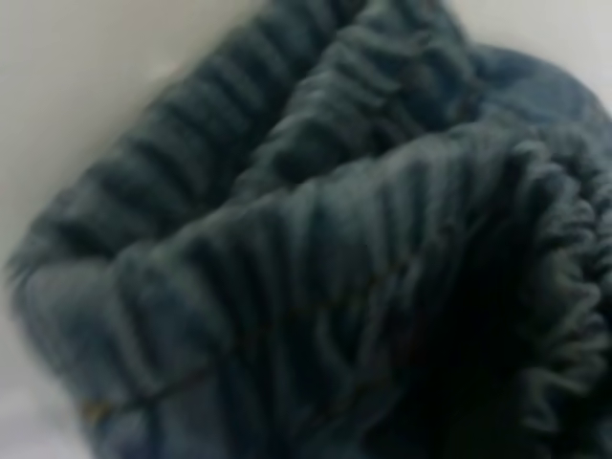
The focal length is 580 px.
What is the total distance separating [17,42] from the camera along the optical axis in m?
0.096

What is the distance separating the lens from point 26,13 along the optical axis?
3.76 inches
